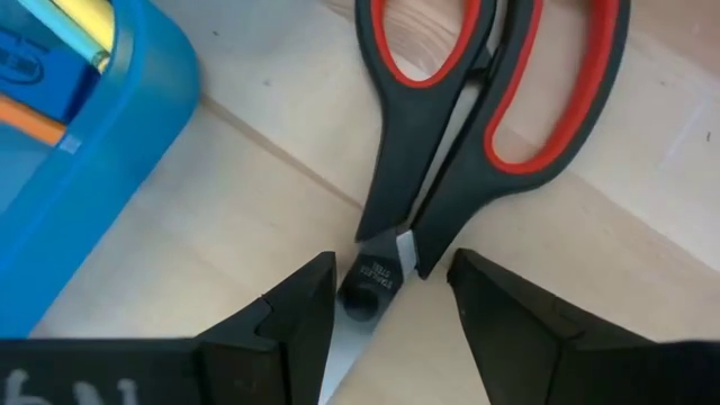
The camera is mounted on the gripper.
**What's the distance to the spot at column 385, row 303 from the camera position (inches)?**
4.1 inches

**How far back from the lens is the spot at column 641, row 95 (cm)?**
10.3 centimeters

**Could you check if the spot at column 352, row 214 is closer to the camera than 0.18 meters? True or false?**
True

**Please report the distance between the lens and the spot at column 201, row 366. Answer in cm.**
3.6 centimeters

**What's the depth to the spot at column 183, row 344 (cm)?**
3.6 centimeters

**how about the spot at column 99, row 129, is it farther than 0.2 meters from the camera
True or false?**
False

